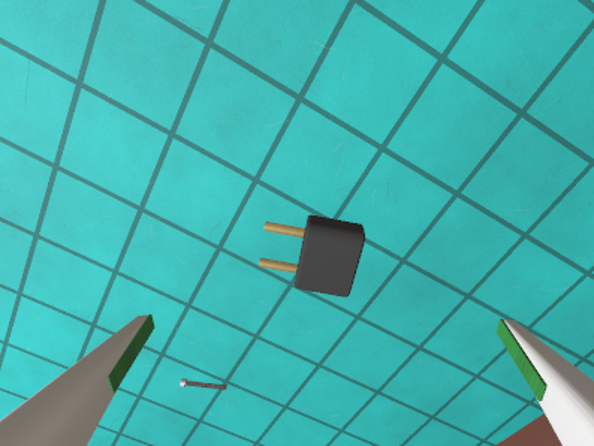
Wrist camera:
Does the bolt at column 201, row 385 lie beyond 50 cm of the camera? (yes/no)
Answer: No.
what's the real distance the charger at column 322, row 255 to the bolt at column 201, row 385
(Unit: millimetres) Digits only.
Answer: 119
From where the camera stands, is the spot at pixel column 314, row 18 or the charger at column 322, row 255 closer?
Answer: spot at pixel column 314, row 18
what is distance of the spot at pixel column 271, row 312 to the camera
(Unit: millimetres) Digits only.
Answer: 196
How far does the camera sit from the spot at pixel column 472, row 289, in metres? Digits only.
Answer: 0.182
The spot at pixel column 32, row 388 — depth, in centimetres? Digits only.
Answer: 23.1
